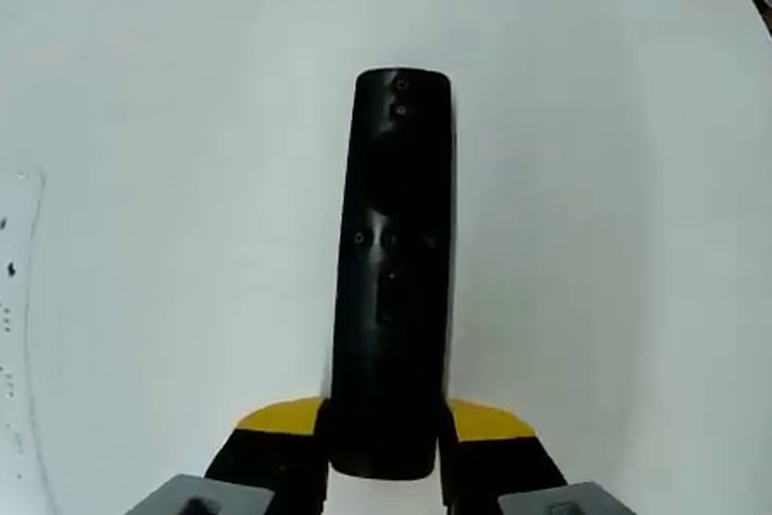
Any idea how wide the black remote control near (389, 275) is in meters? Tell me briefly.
Best guess: 0.037 m.
